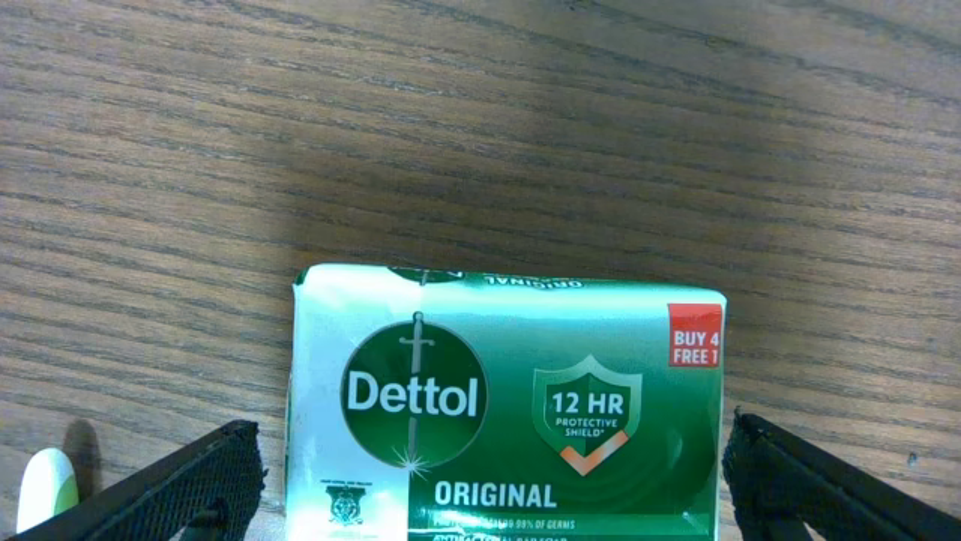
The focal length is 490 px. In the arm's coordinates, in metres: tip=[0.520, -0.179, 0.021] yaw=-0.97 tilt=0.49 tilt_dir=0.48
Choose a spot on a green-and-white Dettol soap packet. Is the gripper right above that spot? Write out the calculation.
Green-and-white Dettol soap packet: pixel (505, 406)
Spot straight below the gripper: (479, 444)
Error right in the image ≈ 0.005 m
Error up in the image ≈ 0.009 m
Image right, in the arm's axes = (cos(yaw), sin(yaw)) = (cos(-0.97), sin(-0.97)) = (0.565, -0.825)
Image up, in the arm's axes = (-sin(yaw), cos(yaw)) = (0.825, 0.565)
Move = error right × image right + error up × image up = 0.005 × (0.565, -0.825) + 0.009 × (0.825, 0.565) = (0.010, 0.001) m
Target = tip + move = (0.520, -0.179) + (0.010, 0.001) = (0.530, -0.178) m
Distance to move = √(0.010² + 0.001²) = 0.010 m
Lined up (within 0.02 m)? 0.010 < 0.02, so yes
